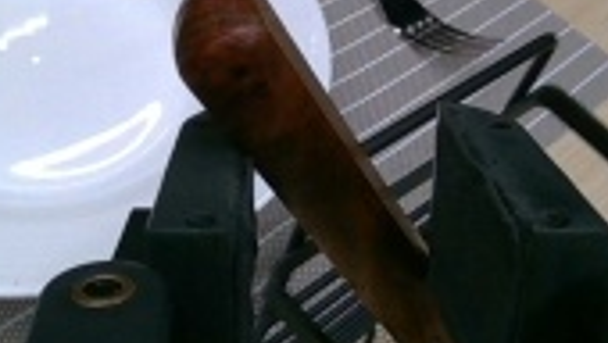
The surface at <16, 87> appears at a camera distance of 28 centimetres.
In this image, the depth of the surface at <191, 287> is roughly 7 centimetres.
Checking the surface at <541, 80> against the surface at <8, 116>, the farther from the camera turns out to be the surface at <541, 80>.
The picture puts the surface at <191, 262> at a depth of 7 centimetres.
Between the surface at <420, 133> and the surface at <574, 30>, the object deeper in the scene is the surface at <574, 30>.
